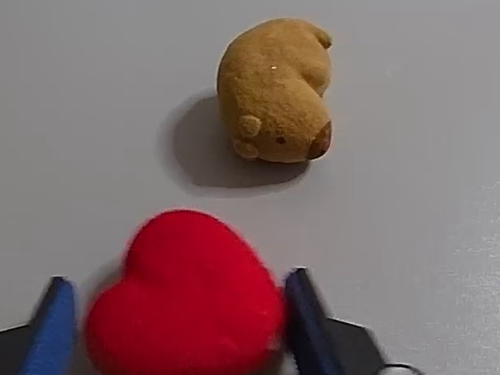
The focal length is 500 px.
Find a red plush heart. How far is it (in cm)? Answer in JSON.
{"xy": [184, 304], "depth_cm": 10.8}
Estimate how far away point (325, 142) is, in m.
0.142
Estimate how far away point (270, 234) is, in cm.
14.0
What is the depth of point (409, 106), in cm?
15.8
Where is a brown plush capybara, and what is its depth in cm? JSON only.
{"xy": [277, 98], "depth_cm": 13.9}
